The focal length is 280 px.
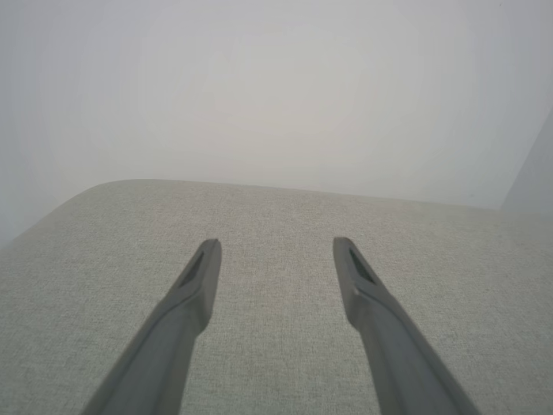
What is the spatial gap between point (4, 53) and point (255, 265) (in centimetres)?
75.4

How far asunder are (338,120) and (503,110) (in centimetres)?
38.9

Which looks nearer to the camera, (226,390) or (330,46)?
(226,390)

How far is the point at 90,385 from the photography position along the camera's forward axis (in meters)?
0.203

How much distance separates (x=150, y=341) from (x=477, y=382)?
0.270 m

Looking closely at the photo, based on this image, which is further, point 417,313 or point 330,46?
point 330,46

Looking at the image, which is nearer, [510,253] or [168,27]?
[510,253]

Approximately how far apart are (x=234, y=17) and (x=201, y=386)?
620 mm

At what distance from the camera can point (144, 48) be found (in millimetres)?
585

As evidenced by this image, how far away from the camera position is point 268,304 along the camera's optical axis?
10.66 inches

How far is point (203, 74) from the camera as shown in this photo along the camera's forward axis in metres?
0.611

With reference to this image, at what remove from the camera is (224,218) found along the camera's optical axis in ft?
1.315

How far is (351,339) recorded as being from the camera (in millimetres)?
245

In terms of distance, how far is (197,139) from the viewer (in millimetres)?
681

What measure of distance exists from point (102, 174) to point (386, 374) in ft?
2.717

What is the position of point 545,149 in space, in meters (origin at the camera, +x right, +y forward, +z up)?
(0.675, 0.674, 0.145)

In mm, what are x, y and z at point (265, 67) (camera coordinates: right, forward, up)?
(-23, 601, 303)

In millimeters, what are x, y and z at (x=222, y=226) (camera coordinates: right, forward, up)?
(-72, 380, -24)

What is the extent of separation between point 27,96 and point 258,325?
77.3 centimetres

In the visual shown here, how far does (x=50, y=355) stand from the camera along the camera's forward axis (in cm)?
22.0

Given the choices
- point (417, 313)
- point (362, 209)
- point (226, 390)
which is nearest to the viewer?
point (226, 390)

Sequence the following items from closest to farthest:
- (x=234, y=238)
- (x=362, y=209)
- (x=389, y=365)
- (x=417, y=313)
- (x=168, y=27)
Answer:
(x=389, y=365), (x=417, y=313), (x=234, y=238), (x=362, y=209), (x=168, y=27)

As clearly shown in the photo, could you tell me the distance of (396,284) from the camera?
30.1 cm
